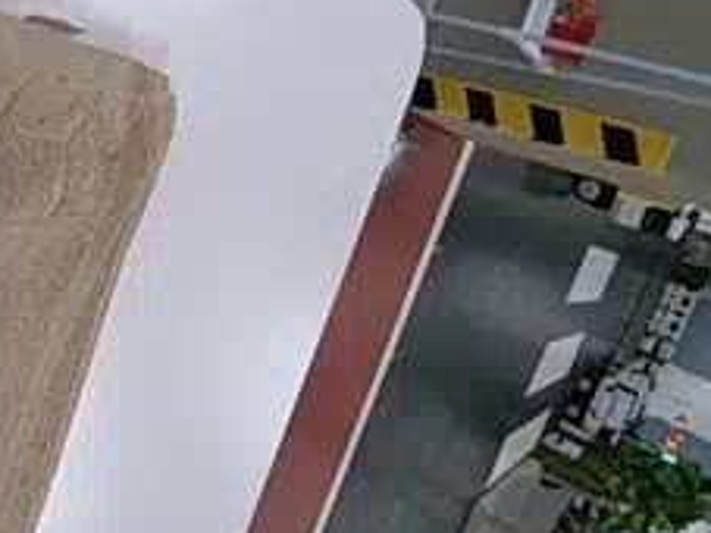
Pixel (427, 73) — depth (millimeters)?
Around 2076 mm.
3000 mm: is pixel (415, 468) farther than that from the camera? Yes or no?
Yes.
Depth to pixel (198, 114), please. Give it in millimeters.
Around 308 mm.
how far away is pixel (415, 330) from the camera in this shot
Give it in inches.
Around 136.7 in.
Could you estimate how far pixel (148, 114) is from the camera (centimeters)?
Around 25.7 cm.
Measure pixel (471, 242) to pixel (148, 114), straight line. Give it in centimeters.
Around 347.8 cm.
